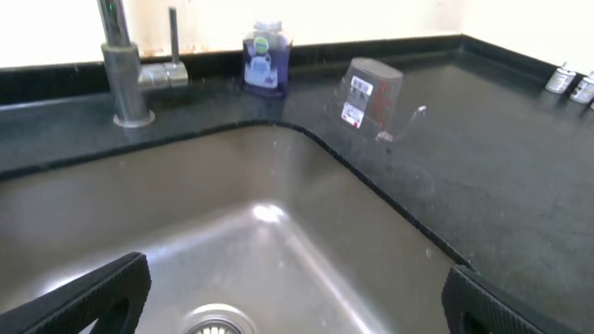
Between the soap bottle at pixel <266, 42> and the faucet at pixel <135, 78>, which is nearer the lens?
the faucet
